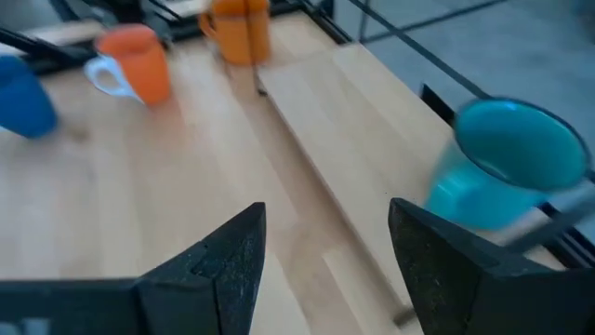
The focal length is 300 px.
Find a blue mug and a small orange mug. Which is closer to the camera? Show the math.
Blue mug: pixel (515, 158), depth ≈ 31.6 cm
Small orange mug: pixel (228, 31), depth ≈ 52.9 cm
Depths: 31.6 < 52.9
Closer to the camera: blue mug
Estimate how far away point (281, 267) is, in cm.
34.7
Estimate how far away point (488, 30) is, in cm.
219.0
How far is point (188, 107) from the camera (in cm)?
51.4
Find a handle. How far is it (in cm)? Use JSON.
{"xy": [104, 63], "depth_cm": 44.7}
